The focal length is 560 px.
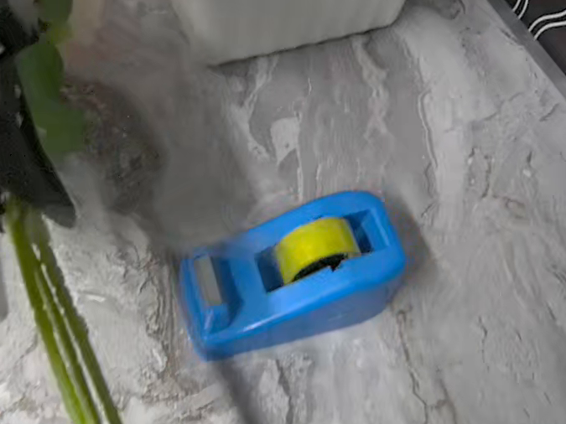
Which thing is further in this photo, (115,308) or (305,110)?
(305,110)

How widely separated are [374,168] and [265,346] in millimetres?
139

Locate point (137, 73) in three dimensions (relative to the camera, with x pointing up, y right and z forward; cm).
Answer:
(8.8, -9.9, 38.3)

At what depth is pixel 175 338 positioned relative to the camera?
0.305 metres

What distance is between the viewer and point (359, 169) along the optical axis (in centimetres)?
37.6

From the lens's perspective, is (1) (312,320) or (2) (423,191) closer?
(1) (312,320)

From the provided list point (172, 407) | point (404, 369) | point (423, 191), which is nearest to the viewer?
point (172, 407)

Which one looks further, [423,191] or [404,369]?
[423,191]

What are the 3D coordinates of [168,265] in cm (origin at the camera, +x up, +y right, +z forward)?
(-2.9, -6.6, 32.3)

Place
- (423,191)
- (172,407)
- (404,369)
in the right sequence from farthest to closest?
1. (423,191)
2. (404,369)
3. (172,407)

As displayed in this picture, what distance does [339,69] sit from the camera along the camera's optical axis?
1.358 feet

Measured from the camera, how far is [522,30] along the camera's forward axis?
47.4 cm

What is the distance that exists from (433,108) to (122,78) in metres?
0.220

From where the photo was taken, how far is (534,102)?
430 mm

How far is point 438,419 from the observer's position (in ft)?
1.005

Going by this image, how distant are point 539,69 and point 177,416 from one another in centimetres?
37.0

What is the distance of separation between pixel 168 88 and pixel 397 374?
0.741 feet

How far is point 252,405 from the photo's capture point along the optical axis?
0.968 ft

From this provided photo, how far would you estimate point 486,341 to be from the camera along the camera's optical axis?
1.091ft

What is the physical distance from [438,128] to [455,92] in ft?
0.125

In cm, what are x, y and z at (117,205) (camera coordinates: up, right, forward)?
(0.3, -9.9, 33.5)

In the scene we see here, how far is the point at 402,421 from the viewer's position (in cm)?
30.3

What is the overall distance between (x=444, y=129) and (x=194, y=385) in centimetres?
24.1
